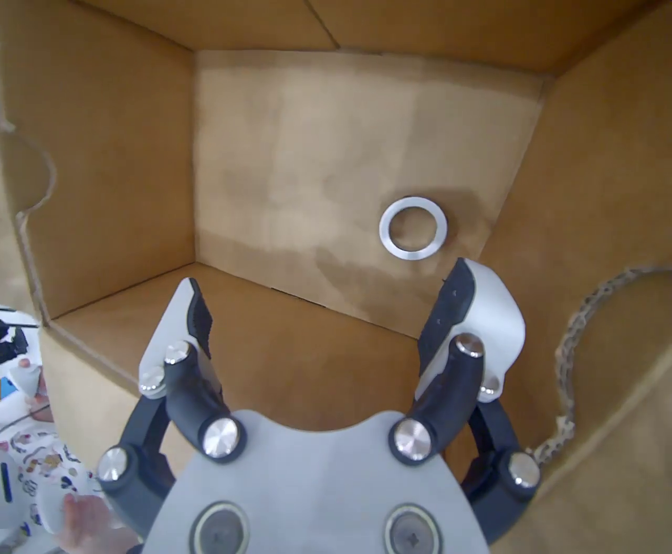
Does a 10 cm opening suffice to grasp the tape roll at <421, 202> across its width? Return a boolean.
True
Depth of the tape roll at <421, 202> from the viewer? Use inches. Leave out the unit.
7.5
